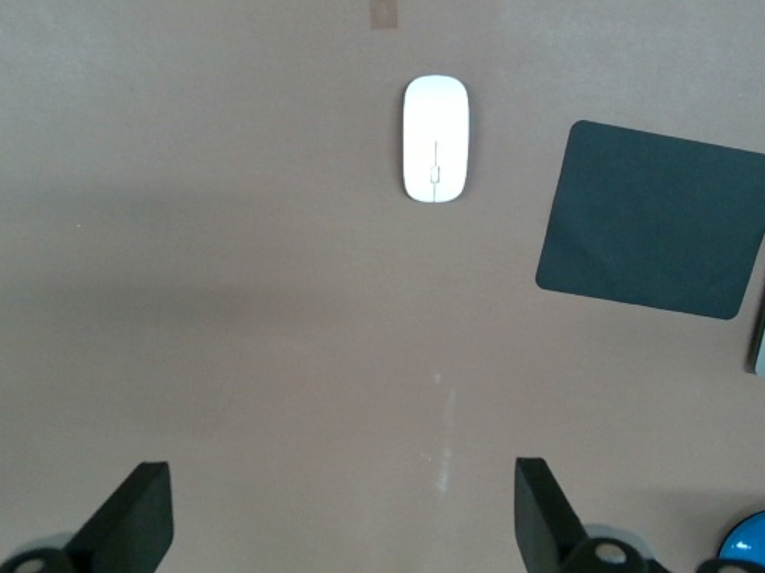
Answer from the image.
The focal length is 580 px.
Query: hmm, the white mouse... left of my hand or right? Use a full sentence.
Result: Relative to my fingers, the white mouse is on my right.
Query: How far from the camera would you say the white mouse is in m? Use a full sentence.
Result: The estimated depth of the white mouse from the camera is 0.511 m.
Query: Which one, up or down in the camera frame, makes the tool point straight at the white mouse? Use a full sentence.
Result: In the gripper's camera frame, the direction toward the white mouse is up.
